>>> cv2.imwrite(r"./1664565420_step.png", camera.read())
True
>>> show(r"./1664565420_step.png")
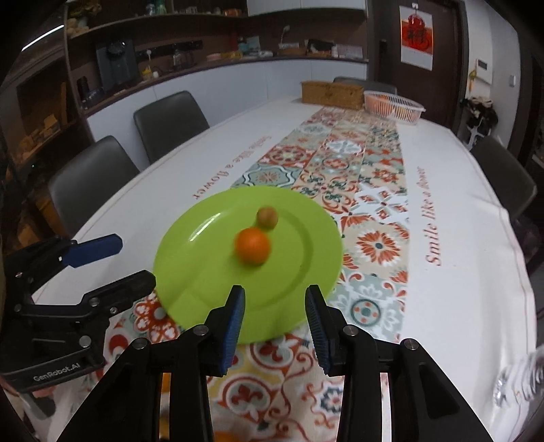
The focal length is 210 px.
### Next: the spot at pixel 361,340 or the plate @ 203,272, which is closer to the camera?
The spot at pixel 361,340

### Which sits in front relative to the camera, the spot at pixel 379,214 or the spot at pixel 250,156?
The spot at pixel 379,214

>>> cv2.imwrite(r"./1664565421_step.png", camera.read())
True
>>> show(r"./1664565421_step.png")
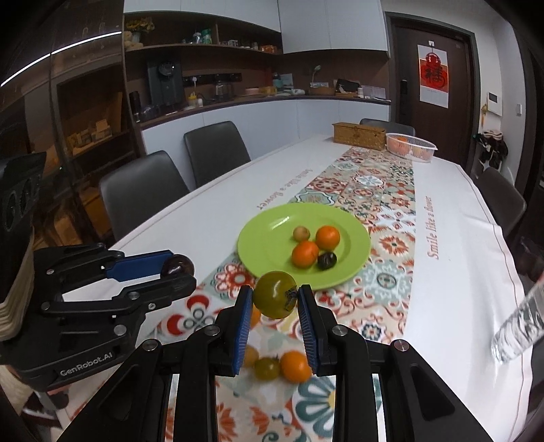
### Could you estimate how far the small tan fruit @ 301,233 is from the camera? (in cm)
34.2 cm

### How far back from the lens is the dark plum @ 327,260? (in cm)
28.5 cm

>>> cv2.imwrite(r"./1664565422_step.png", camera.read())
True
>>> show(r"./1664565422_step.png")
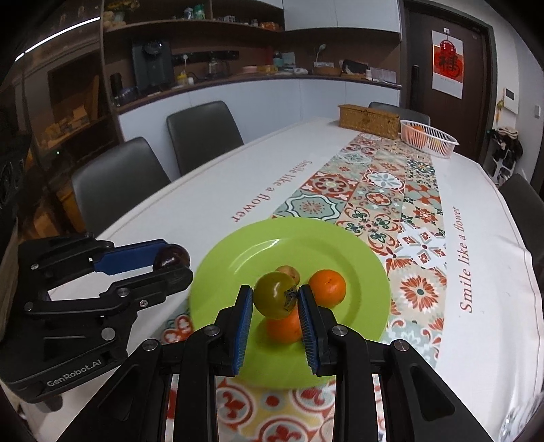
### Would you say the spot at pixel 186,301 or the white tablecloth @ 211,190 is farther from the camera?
The white tablecloth @ 211,190

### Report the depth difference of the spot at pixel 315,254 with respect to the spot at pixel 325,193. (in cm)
-12.0 cm

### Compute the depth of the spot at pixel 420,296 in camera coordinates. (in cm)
20.3 cm

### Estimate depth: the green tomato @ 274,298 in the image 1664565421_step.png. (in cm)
11.4 cm

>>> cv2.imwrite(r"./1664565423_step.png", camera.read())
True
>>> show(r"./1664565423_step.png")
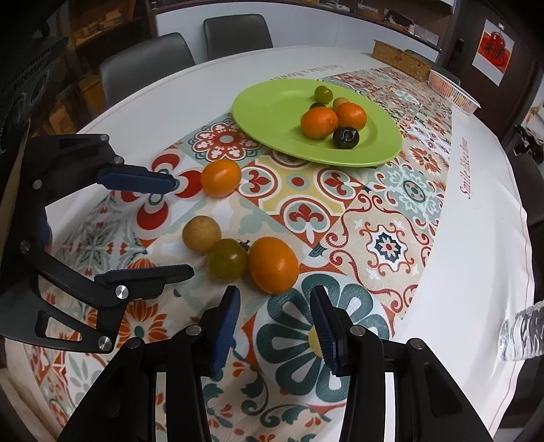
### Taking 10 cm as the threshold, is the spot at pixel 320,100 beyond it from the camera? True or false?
True

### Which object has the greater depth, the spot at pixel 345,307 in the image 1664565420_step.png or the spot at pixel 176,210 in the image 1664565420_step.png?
The spot at pixel 176,210 in the image 1664565420_step.png

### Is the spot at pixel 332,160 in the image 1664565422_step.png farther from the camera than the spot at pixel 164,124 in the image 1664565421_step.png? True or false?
False

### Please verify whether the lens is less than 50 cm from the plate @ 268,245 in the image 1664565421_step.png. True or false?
True

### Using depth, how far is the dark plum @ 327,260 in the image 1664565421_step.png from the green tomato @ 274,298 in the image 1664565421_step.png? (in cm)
18.6 cm

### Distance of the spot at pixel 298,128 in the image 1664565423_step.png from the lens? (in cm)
22.2 cm

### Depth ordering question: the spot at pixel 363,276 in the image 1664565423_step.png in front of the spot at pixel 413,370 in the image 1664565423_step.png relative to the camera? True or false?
False

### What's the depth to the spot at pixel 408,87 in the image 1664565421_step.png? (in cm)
141.5 cm

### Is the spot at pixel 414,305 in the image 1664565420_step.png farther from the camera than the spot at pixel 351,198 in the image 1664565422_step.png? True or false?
False

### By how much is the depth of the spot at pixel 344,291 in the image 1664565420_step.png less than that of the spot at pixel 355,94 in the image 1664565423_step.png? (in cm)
6.0 cm

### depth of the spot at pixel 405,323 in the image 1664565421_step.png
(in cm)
21.4 cm

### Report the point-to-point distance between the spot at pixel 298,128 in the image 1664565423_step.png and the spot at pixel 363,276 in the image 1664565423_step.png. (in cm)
17.8 cm

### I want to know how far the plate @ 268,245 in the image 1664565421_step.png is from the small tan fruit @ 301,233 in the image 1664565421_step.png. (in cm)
5.9 cm

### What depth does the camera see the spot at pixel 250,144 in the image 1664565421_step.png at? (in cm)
140.0 cm

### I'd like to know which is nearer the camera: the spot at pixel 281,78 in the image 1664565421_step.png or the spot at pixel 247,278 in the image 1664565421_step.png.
The spot at pixel 247,278 in the image 1664565421_step.png

